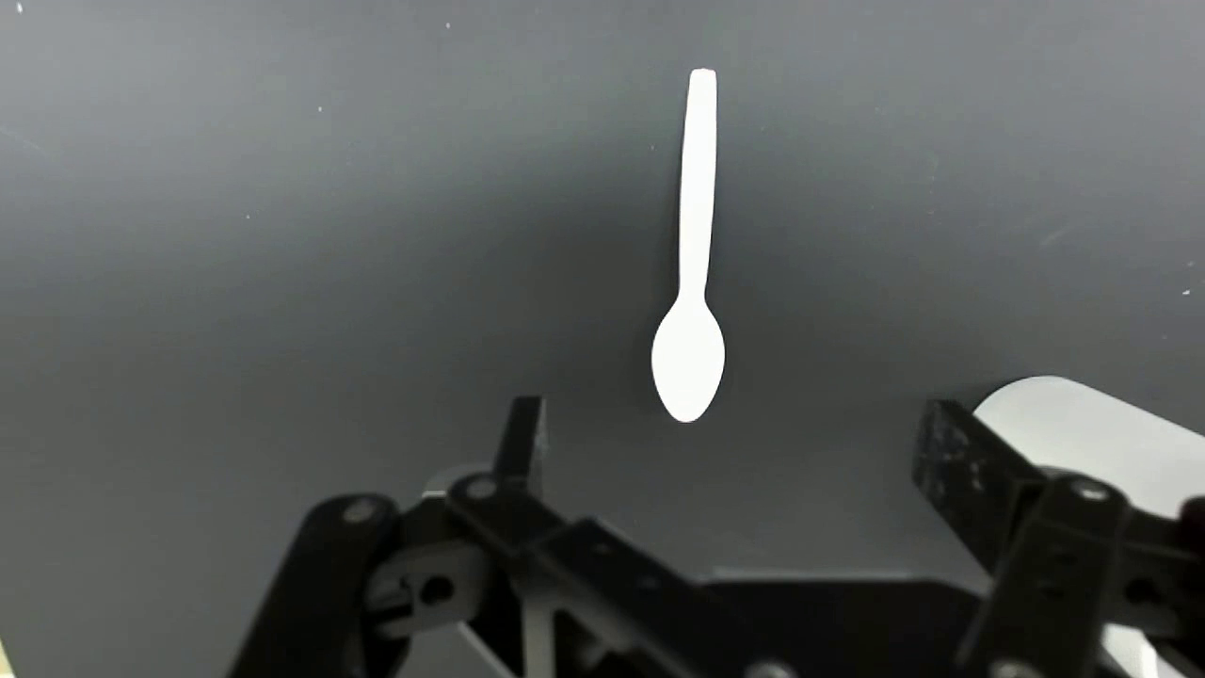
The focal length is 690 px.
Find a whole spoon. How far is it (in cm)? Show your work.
Pixel: (698, 226)
Endpoints: (687, 90), (687, 422)
Apparent span = 422 - 90 = 332 px
True span ~ 14.4 cm
Distance from the camera = focal length * true span / apparent span = 690 * 14.4 / 332 = 29.9 cm
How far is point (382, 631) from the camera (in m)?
0.110
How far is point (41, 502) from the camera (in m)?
0.328
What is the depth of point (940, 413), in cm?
15.0
